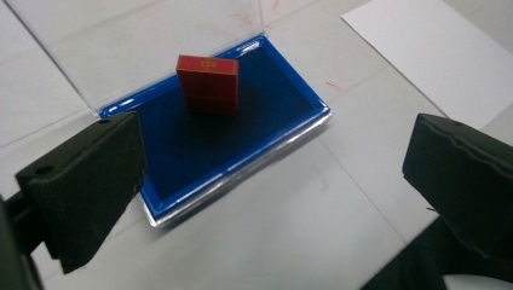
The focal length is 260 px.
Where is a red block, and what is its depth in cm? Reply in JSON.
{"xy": [207, 74], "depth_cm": 13.8}
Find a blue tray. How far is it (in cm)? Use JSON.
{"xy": [206, 149], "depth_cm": 16.6}
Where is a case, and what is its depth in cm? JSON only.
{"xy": [114, 41], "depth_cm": 21.3}
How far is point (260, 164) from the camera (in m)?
0.179
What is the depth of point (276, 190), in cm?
17.3
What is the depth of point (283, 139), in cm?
17.2
